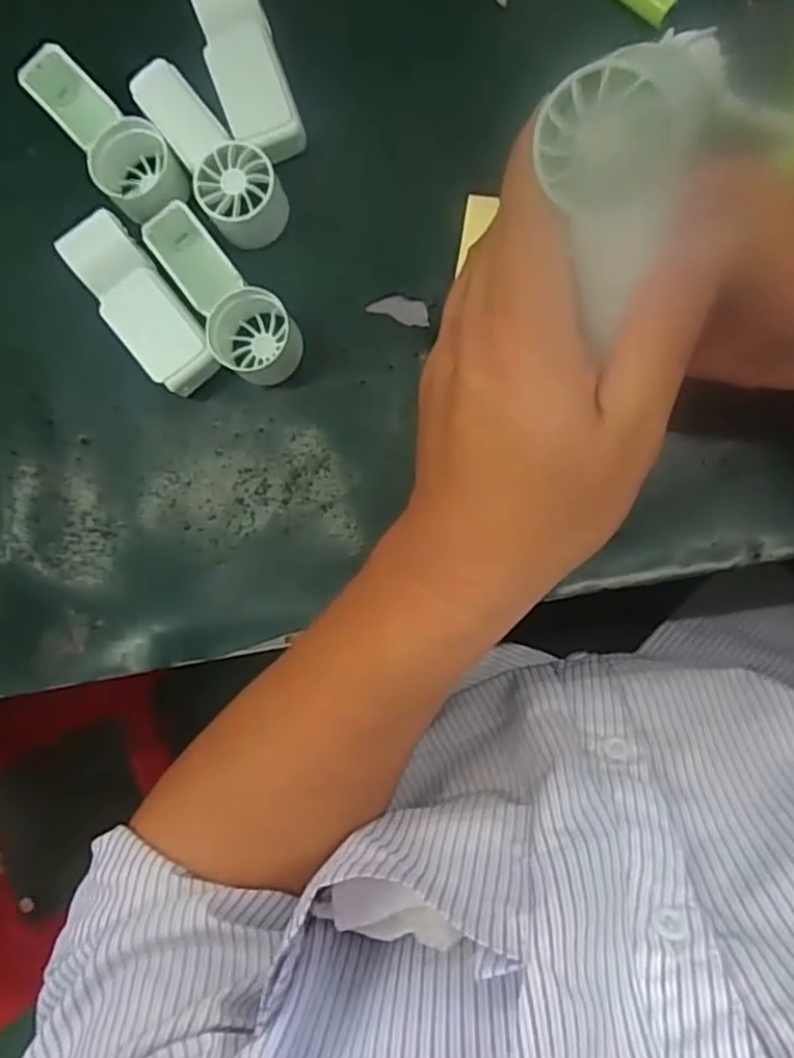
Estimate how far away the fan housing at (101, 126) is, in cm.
36.0
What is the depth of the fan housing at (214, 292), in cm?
35.1
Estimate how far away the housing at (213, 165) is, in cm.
35.4
